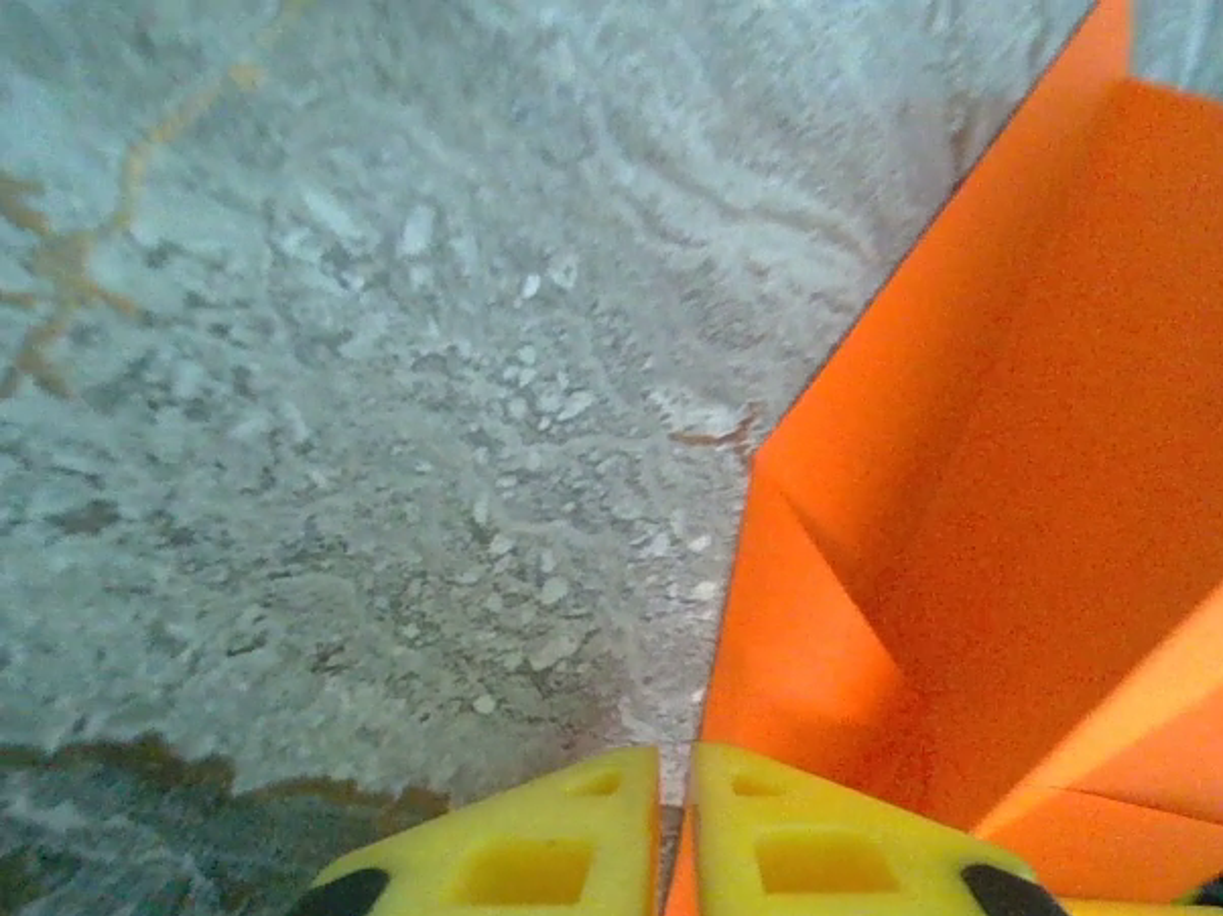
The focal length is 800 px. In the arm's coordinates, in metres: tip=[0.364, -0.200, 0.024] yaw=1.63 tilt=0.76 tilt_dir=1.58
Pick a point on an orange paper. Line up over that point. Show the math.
Orange paper: at (1012, 618)
Going straight down, the gripper lands at: (616, 743)
Offset right in the image ≈ 0.049 m
Offset up in the image ≈ 0.008 m
Image right, in the arm's axes = (cos(yaw), sin(yaw)) = (cos(1.63), sin(1.63)) = (-0.059, 0.998)
Image up, in the arm's axes = (-sin(yaw), cos(yaw)) = (-0.998, -0.059)
Move = offset right · image right + offset up · image up = 0.049 · (-0.059, 0.998) + 0.008 · (-0.998, -0.059) = (-0.011, 0.048) m
Goal = tip + move = (0.364, -0.200) + (-0.011, 0.048) = (0.353, -0.152) m
Length of the move = √((-0.011)² + 0.048²) = 0.049 m
Lined up already (within 0.02 m)? 0.049 ≥ 0.02, so no
